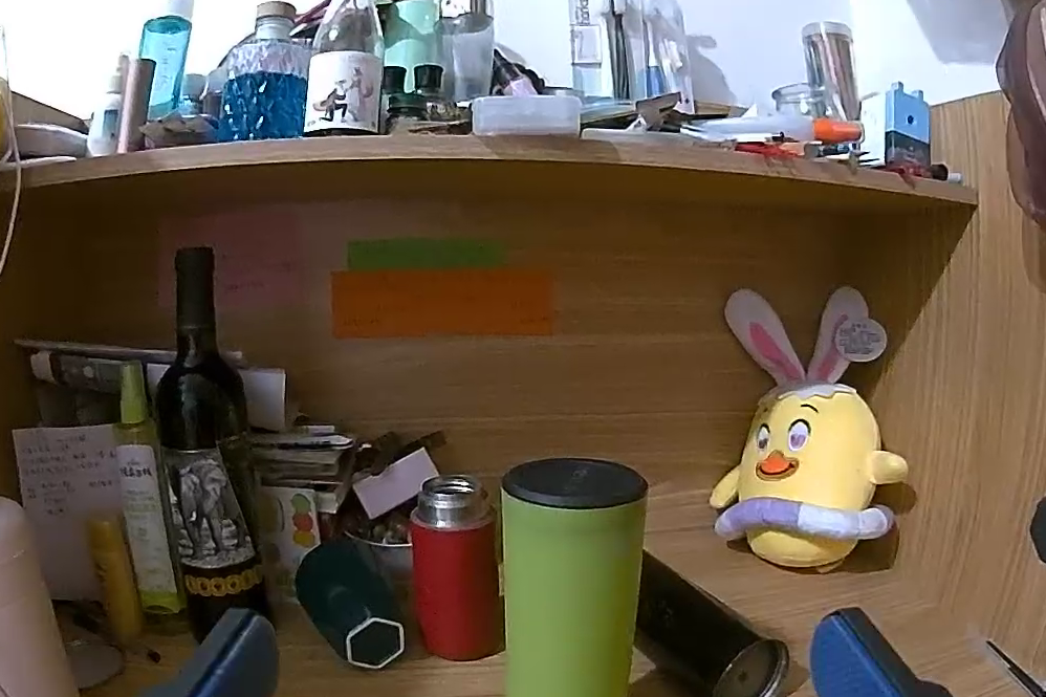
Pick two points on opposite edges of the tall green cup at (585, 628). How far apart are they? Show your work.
Actual size ≈ 6.1 cm
Edges: (505, 622), (635, 632)
Size in pixels = √((635 − 505)² + (632 − 622)²) = 130 px
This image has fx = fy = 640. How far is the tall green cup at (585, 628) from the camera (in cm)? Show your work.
Distance from the camera = focal length × actual size ÷ size in pixels = 640 × 6.1 ÷ 130 = 30.0 cm
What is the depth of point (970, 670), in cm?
39.3
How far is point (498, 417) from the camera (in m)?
0.626
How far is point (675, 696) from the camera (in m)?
0.405
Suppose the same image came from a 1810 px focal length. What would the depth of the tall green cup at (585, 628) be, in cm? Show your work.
Distance from the camera = focal length × actual size ÷ size in pixels = 1810 × 6.1 ÷ 130 = 84.9 cm
